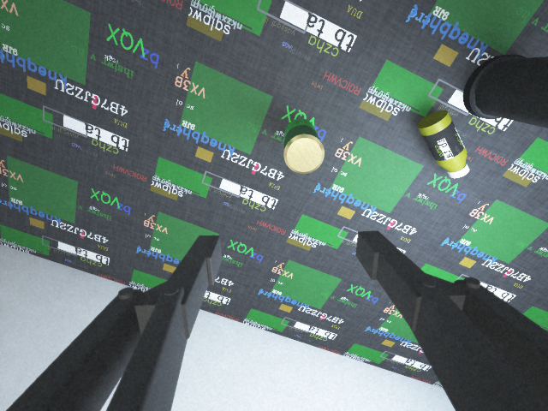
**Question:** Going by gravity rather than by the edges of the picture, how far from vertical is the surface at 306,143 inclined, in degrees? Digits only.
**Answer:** 90

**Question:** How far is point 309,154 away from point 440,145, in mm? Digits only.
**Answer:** 233

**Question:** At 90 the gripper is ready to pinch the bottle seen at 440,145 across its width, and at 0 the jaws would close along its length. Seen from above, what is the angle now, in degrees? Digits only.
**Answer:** 53

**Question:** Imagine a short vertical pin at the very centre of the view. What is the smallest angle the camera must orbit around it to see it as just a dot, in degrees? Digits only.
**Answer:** 27

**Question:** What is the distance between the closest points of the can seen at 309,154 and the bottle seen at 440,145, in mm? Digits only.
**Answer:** 163

